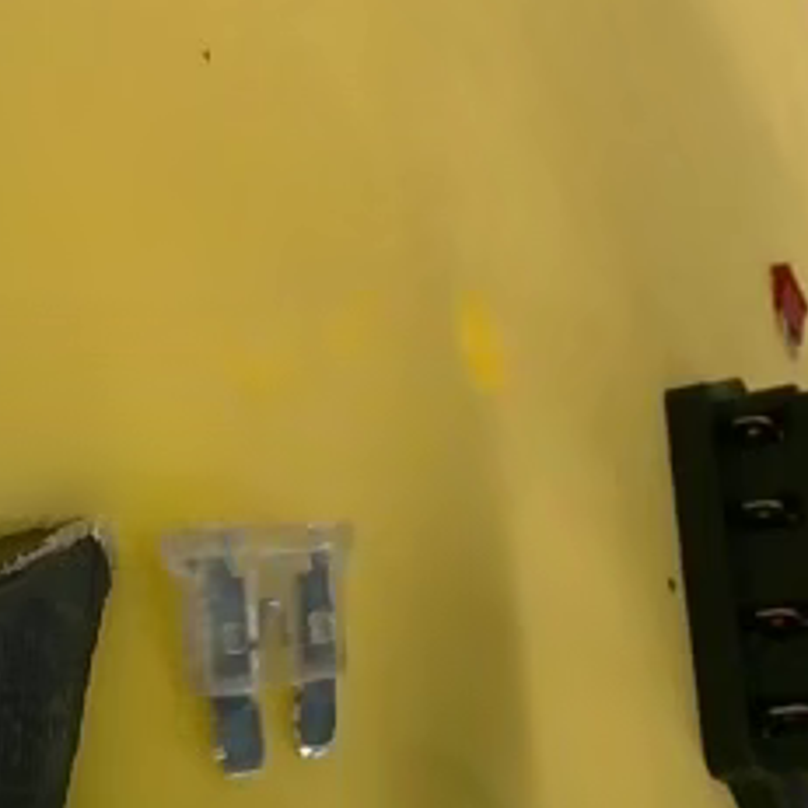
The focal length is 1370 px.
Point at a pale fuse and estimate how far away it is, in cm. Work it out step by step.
Position in the image: (264, 641)
Opposite edges: (253, 526), (253, 771)
Apparent size = 771 - 526 = 245 px
Actual size ≈ 1.9 cm
Distance = focal length · actual size / apparent size = 1370 · 1.9 / 245 = 10.6 cm
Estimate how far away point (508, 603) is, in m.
0.158
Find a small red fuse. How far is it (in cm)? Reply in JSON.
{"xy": [788, 295], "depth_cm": 32.8}
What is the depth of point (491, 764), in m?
0.144
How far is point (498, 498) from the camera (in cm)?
16.2
